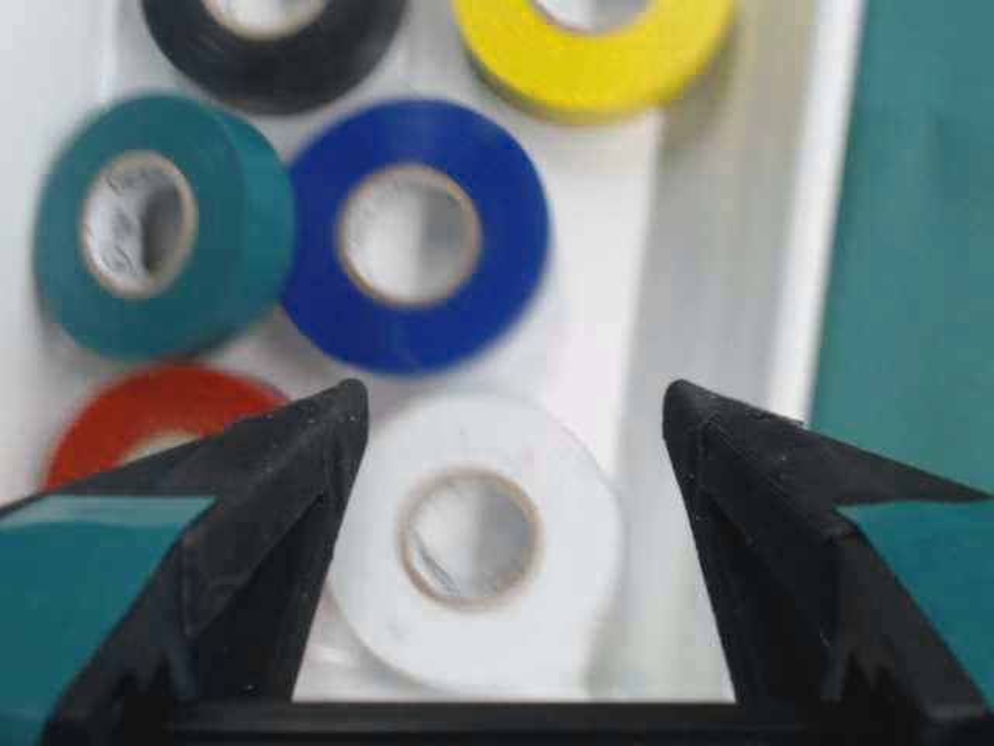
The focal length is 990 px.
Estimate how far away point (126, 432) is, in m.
0.260
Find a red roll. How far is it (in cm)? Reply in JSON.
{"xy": [171, 404], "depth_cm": 26.0}
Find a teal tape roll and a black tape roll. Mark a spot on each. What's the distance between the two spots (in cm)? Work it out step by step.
Teal tape roll: at (143, 271), depth ≈ 27.1 cm
Black tape roll: at (288, 73), depth ≈ 26.5 cm
Difference in the image plane ≈ 6.6 cm
Depth difference = 27.1 − 26.5 = 0.6 cm
Distance = √(difference in the image plane² + depth difference²) = √(6.6² + 0.6²) = 6.6 cm
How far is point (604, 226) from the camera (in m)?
0.274
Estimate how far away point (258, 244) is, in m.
0.246
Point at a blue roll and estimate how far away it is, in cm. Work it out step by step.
Pixel: (367, 330)
Edge pixels: (407, 375), (427, 100)
Apparent size = √((427 − 407)² + (375 − 100)²) = 276 px
Actual size ≈ 7.2 cm
Distance = focal length × actual size / apparent size = 990 × 7.2 / 276 = 25.8 cm
